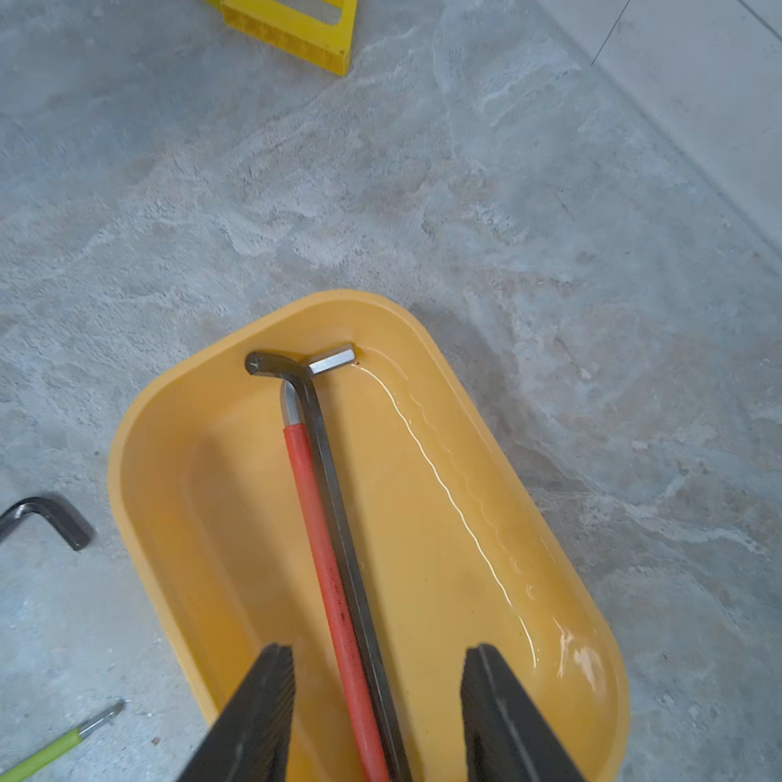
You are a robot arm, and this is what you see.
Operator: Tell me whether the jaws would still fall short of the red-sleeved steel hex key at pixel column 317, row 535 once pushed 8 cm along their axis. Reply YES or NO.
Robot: YES
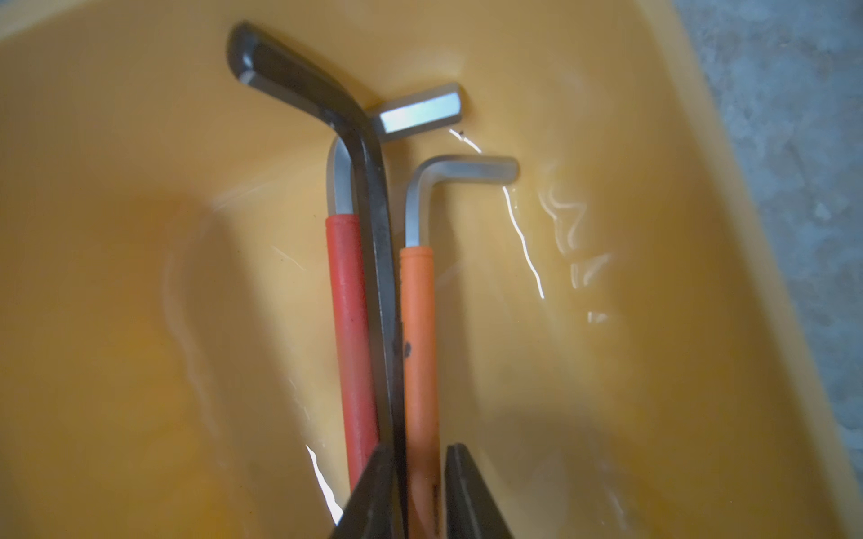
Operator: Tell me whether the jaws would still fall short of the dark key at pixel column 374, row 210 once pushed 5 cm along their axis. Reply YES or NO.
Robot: NO
